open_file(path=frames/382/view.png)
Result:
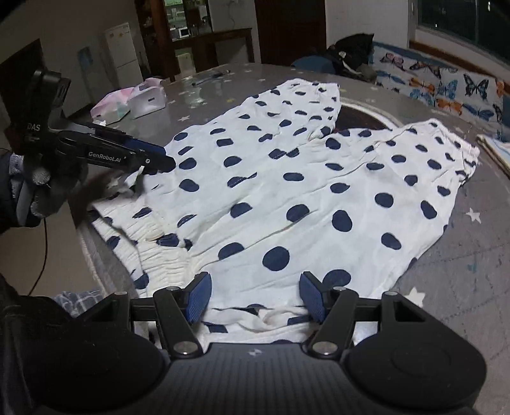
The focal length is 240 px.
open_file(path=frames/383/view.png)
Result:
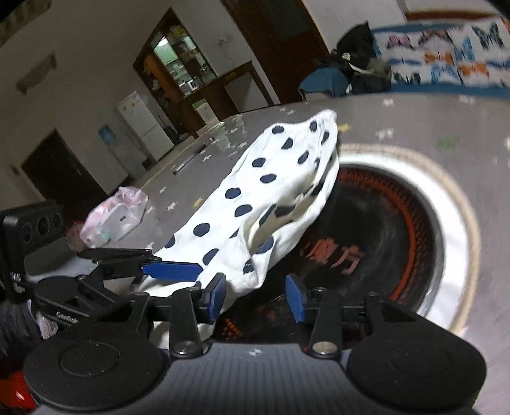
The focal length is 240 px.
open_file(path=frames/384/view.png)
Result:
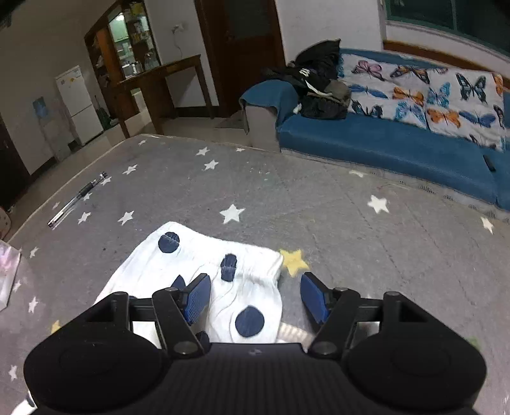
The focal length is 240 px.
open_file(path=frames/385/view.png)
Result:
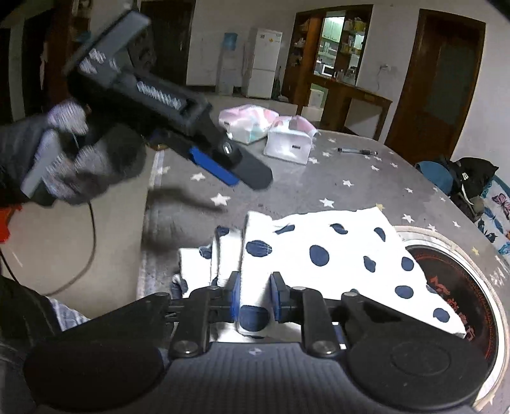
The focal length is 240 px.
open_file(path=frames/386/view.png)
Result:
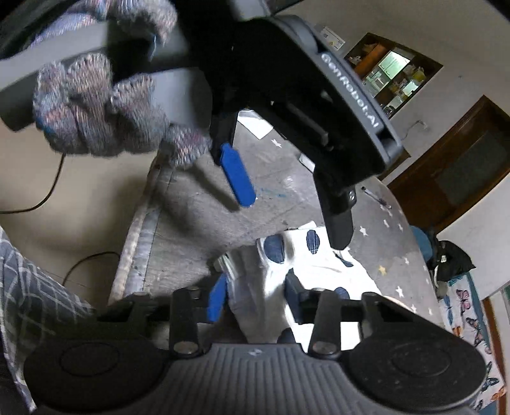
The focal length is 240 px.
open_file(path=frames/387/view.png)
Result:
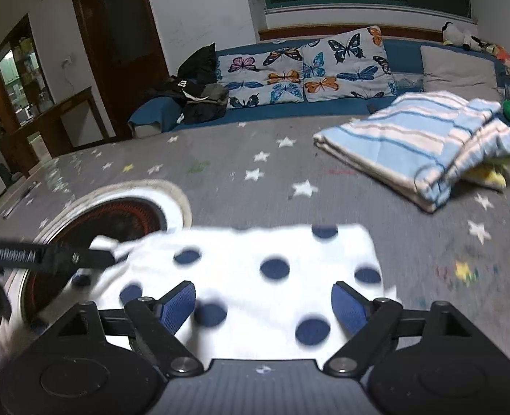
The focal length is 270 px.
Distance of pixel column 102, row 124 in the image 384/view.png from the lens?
~3450 mm.
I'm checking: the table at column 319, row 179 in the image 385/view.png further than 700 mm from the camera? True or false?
False.
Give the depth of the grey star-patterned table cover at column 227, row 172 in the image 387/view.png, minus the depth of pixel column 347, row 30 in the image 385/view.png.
-2109 mm.
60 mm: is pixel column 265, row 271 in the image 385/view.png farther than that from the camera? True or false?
True.
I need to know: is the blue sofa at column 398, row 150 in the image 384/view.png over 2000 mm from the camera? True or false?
False.
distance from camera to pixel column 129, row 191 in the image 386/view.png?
~962 mm.
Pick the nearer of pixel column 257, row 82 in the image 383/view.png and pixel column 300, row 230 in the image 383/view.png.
Pixel column 300, row 230 in the image 383/view.png.
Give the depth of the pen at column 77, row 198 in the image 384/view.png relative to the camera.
~336 mm.
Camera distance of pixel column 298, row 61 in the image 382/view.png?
~1303 mm.
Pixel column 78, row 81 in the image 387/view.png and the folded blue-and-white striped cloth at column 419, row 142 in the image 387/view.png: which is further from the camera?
Pixel column 78, row 81 in the image 387/view.png.
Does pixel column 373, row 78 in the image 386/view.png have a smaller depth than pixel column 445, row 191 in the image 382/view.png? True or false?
False.
